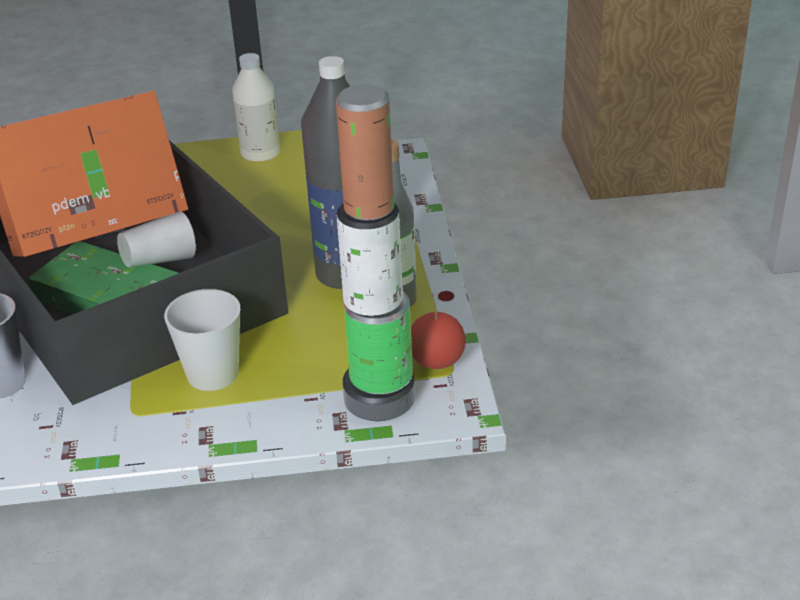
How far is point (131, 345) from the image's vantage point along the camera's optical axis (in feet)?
4.749

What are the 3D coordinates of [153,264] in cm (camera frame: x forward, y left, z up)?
(166.9, 34.3, 4.9)

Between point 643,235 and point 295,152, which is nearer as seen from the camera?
point 295,152

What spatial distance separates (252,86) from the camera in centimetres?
182.6

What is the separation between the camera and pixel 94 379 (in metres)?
1.440

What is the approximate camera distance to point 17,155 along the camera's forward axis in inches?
58.80

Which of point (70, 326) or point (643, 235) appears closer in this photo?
point (70, 326)

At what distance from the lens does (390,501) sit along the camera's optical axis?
7.423ft

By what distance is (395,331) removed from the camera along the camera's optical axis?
52.37 inches

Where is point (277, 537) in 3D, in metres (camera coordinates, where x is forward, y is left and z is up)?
(2.200, 0.225, -0.435)

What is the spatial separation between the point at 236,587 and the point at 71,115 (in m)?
0.952

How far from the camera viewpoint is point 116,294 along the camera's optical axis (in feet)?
5.083

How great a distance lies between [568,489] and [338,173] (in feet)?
3.302

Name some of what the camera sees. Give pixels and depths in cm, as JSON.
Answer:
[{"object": "can", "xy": [365, 151], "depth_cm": 119.7}]

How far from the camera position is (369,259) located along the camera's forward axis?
4.165 ft

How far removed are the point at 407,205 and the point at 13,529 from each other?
3.874ft

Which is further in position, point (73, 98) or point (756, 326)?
point (73, 98)

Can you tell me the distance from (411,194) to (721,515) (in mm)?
892
